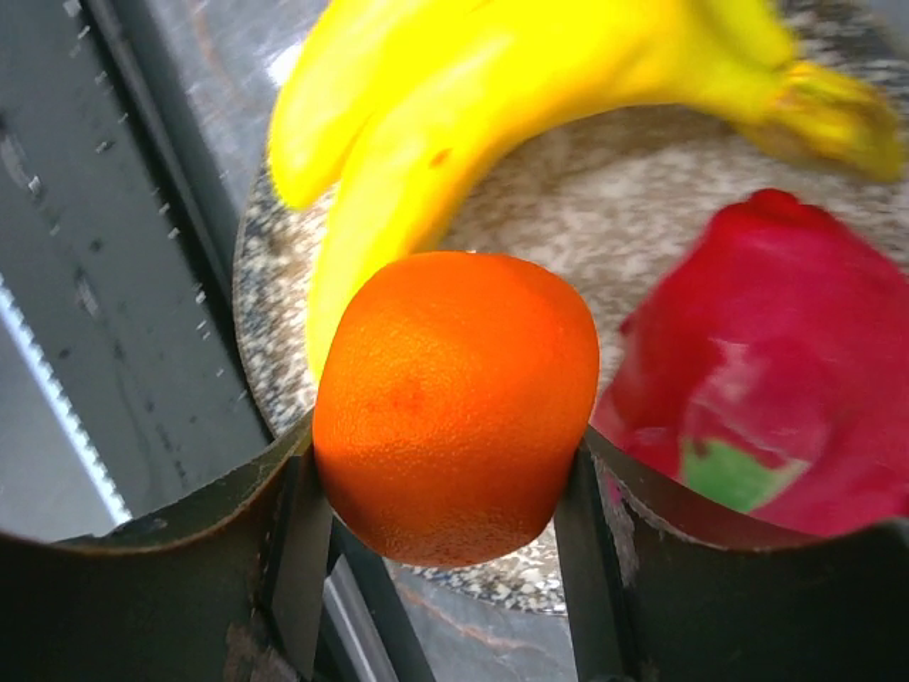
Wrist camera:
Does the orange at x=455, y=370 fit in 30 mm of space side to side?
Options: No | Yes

No

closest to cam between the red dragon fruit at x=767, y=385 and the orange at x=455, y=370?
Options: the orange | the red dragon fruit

the orange

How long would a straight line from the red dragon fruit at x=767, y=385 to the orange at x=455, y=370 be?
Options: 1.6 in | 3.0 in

3.0 in

